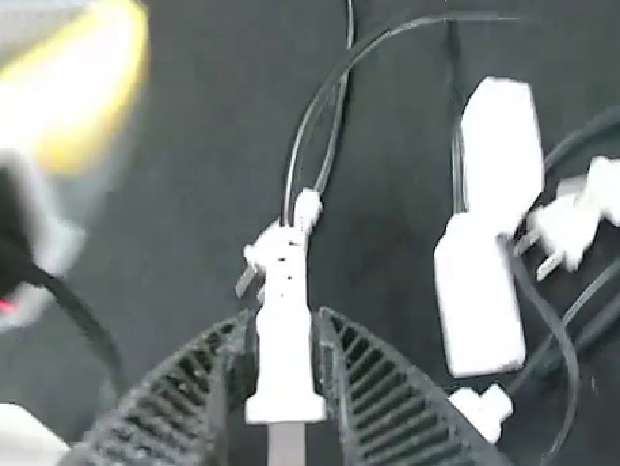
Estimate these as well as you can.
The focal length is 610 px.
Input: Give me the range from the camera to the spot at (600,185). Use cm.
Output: 22.8 cm
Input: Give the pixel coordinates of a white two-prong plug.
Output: (285,371)
